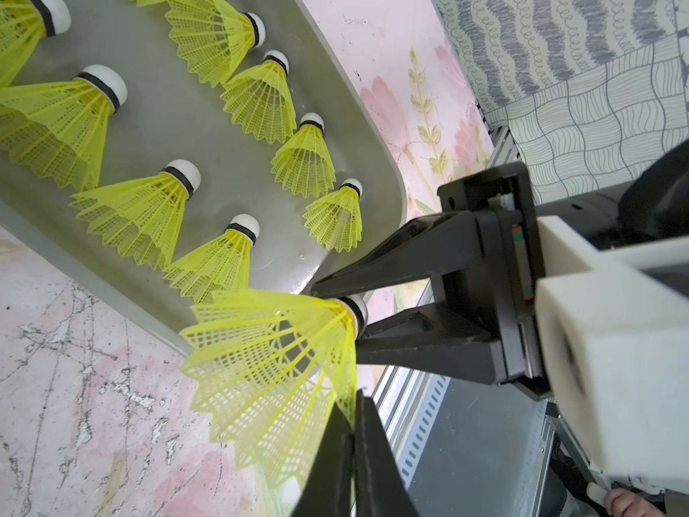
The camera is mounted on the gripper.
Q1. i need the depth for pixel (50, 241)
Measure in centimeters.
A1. It's roughly 16 cm from the lens.

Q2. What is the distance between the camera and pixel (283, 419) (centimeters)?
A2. About 11 cm.

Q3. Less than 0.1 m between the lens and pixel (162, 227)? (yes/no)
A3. No

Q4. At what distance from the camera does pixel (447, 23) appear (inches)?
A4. I'd say 22 in.

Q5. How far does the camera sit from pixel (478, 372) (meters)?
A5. I'd say 0.13 m.

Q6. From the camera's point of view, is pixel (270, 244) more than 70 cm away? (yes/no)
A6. No

